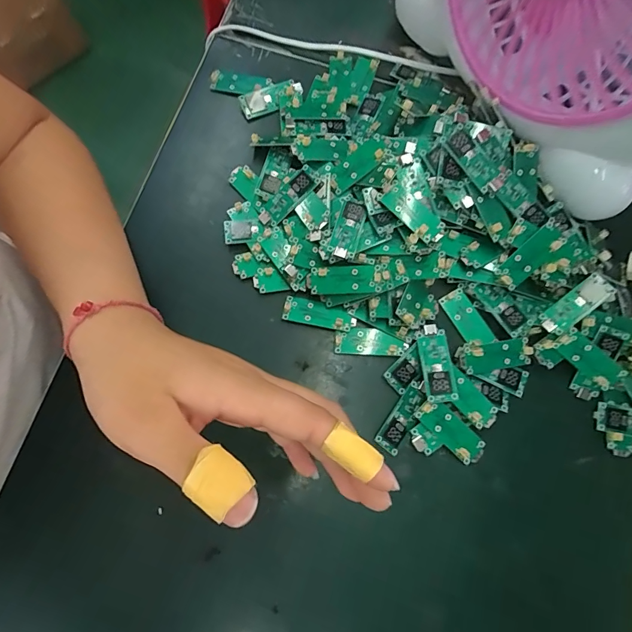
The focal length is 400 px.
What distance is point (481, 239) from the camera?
0.906 feet

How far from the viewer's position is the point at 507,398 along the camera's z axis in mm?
269

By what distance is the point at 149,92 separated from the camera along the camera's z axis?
1.502m

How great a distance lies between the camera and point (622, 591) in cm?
24.8

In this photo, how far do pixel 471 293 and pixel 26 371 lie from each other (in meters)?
0.312

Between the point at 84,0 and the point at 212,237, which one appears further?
the point at 84,0

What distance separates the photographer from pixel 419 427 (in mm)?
262

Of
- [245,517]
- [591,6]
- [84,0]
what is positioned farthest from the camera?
[84,0]

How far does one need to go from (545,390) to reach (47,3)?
55.30 inches

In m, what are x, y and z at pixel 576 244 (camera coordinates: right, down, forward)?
(0.174, -0.048, 0.269)

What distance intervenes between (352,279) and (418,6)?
228 millimetres

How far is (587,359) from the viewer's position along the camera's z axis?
0.885 feet

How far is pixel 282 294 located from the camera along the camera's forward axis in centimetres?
28.3

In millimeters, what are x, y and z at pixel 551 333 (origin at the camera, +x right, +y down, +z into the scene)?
(160, 12, 273)

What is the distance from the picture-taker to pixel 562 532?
0.255 m

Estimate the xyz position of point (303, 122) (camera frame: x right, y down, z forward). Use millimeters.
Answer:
(-10, -150, 311)

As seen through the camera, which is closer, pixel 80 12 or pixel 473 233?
pixel 473 233

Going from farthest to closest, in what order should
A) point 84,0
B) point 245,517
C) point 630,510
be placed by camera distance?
point 84,0, point 630,510, point 245,517

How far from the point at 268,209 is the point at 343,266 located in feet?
0.236

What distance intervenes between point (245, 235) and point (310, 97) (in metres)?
0.130

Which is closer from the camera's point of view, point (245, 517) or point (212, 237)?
point (245, 517)

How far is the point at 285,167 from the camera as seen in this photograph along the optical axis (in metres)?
0.308

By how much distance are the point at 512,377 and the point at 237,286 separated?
0.661ft
